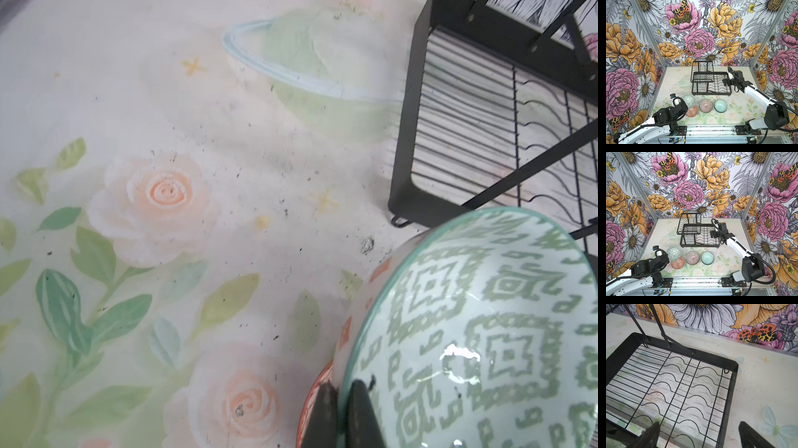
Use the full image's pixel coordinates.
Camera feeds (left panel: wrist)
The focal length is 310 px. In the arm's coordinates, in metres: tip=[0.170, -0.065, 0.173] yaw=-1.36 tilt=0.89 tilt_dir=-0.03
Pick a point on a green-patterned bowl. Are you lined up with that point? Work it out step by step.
Green-patterned bowl: at (479, 365)
Where the gripper would land if lowered straight down: (279, 379)
Error right in the picture ≈ 0.077 m
Error up in the picture ≈ 0.009 m
Picture right, in the arm's axes = (cos(yaw), sin(yaw)) = (cos(-1.36), sin(-1.36)) = (0.209, -0.978)
Picture up, in the arm's axes = (-sin(yaw), cos(yaw)) = (0.978, 0.209)
Move = error right × picture right + error up × picture up = 0.077 × (0.209, -0.978) + 0.009 × (0.978, 0.209) = (0.025, -0.073) m
Target = tip + move = (0.170, -0.065) + (0.025, -0.073) = (0.195, -0.138) m
Length of the move = √(0.025² + (-0.073)²) = 0.077 m
Lined up (within 0.02 m)? 0.077 ≥ 0.02, so no
